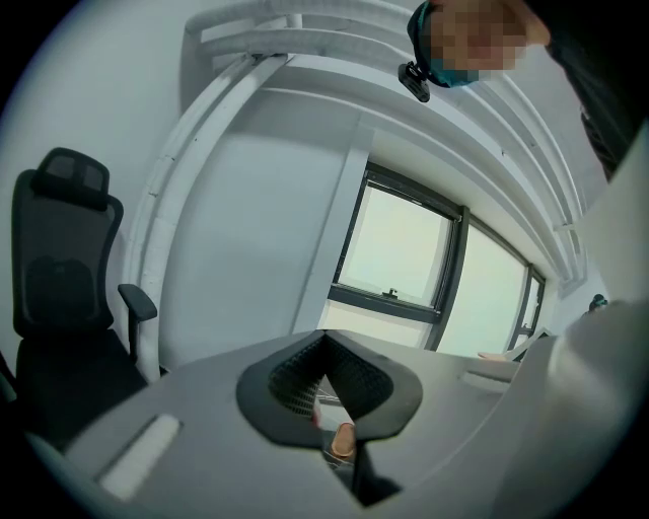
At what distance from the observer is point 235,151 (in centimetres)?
62.7

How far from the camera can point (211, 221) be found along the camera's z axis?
2.002ft

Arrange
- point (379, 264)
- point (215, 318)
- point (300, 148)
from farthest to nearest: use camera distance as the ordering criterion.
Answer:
point (379, 264) > point (300, 148) > point (215, 318)

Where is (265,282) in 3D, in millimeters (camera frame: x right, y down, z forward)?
(-249, 112, 616)

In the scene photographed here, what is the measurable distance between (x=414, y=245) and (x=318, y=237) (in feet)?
2.60

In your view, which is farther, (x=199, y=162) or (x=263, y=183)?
(x=263, y=183)

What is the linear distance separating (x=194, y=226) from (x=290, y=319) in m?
0.64

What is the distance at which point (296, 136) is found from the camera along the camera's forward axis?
64.7 centimetres

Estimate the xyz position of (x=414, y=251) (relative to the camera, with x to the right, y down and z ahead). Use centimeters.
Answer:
(66.3, -2.9, 103.1)

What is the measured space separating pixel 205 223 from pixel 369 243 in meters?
0.96

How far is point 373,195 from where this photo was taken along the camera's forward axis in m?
1.02

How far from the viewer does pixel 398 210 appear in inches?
40.38

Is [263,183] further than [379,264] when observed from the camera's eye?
No

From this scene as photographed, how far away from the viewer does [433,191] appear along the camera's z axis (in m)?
0.98

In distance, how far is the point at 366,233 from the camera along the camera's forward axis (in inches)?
40.00

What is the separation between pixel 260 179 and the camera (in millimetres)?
630

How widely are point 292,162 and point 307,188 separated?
0.15 metres
